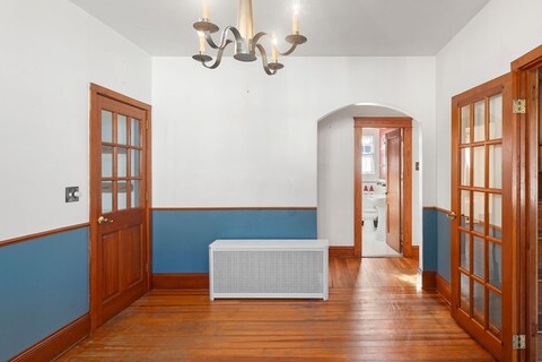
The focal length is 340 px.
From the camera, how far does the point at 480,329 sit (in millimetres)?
2545

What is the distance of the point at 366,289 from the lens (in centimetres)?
375

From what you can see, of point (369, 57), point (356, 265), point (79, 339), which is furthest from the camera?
point (356, 265)

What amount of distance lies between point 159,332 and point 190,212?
1.33 metres

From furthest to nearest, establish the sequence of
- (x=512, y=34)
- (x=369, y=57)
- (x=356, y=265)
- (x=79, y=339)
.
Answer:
1. (x=356, y=265)
2. (x=369, y=57)
3. (x=79, y=339)
4. (x=512, y=34)

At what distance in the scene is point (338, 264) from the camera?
476 cm

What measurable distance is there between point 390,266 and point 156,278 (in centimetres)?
298

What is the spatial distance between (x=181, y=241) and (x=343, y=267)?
7.08ft

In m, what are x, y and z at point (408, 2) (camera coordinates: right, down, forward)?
(1.04, -1.35, 2.54)

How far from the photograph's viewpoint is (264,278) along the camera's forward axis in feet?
11.6

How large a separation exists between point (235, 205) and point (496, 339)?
2.62 metres

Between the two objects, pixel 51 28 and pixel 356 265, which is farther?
pixel 356 265

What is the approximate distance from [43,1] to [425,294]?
4.17 metres

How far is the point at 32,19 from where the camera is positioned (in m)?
2.33

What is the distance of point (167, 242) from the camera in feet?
12.8

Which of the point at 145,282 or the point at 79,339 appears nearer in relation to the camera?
the point at 79,339

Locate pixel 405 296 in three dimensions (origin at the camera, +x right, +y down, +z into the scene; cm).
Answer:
(140, 120, 352)

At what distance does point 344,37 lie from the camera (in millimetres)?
3210

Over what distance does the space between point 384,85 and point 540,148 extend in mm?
1653

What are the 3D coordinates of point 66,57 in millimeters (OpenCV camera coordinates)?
(-1529, -926, 2621)

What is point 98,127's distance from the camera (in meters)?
2.97

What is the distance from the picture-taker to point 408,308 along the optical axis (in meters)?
3.24

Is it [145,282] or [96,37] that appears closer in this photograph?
[96,37]
